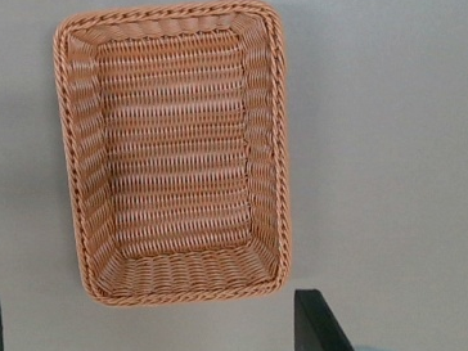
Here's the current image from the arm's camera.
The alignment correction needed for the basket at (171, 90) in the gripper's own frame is 3 mm to the right and 43 mm up.
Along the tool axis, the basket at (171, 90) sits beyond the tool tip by 441 mm.
